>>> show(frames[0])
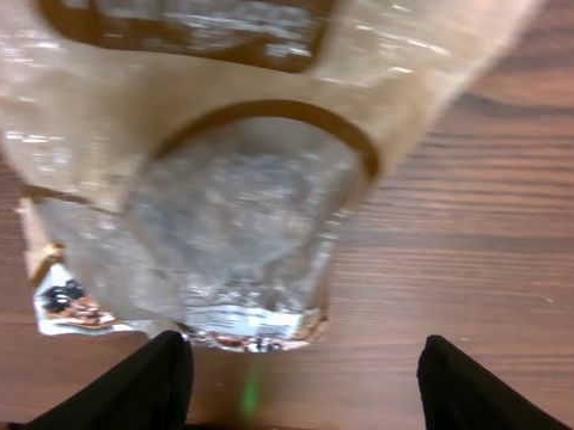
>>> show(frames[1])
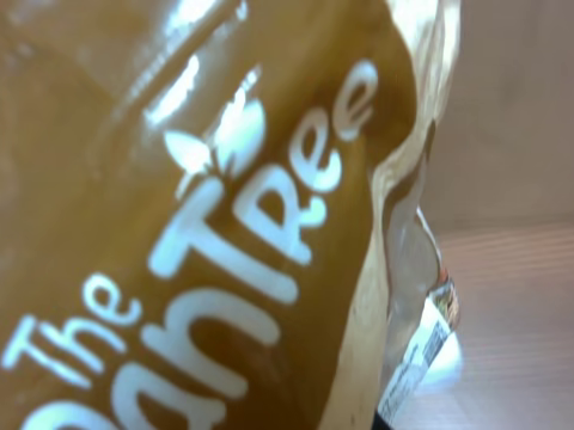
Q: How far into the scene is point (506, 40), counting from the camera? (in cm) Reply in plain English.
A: The z-distance from the camera to point (506, 40) is 26.1 centimeters.
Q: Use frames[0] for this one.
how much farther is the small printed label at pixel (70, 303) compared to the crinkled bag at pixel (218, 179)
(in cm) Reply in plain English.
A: Behind the crinkled bag at pixel (218, 179), at a greater camera distance, sits the small printed label at pixel (70, 303), by 7.2 centimeters.
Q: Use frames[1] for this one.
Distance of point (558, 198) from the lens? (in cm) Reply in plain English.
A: In camera coordinates, point (558, 198) has a depth of 38.7 centimeters.
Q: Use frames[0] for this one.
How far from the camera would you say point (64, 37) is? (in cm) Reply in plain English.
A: Point (64, 37) has a depth from the camera of 9.5 centimeters.
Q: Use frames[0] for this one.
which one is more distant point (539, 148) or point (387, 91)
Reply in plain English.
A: Of point (539, 148) and point (387, 91), the one with the larger depth is point (539, 148).
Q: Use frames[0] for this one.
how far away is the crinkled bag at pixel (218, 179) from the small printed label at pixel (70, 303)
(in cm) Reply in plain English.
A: The actual distance between the small printed label at pixel (70, 303) and the crinkled bag at pixel (218, 179) is close to 12.3 centimeters.
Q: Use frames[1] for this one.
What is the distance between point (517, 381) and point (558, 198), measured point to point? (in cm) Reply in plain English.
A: A string stretched from point (517, 381) to point (558, 198) would measure 18.9 centimeters.
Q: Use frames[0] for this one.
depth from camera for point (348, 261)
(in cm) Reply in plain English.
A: From where the picture was taken, point (348, 261) is about 18.6 centimeters away.
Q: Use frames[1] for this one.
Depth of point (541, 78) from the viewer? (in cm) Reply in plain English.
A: The distance from the camera to point (541, 78) is 28.1 centimeters.
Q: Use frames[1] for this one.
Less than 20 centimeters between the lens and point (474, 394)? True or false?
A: false
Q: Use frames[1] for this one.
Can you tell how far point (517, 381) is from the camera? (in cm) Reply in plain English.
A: The distance between the lens and point (517, 381) is 33.9 centimeters.
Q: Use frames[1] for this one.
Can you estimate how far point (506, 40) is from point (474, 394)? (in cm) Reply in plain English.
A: A straight line from point (474, 394) to point (506, 40) would be 29.4 centimeters long.
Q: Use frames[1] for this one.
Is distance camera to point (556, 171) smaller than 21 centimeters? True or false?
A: false
